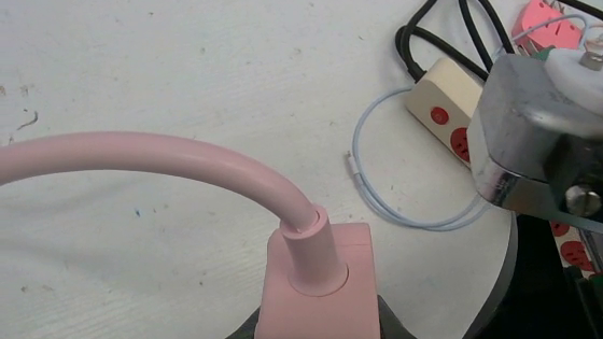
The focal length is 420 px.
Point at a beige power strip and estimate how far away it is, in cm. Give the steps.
Position in the image: (444, 99)
Opposite edges: (433, 133), (478, 85)
Apparent span = √((478 − 433)² + (133 − 85)²) = 66 px
True span ≈ 5.1 cm
Depth = focal length × true span ÷ apparent span = 420 × 5.1 ÷ 66 = 32.5 cm
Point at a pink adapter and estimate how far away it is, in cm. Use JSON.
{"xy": [317, 338], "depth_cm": 8.8}
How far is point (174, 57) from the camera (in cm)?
31.1
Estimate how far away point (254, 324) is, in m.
0.112
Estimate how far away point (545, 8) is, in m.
0.419
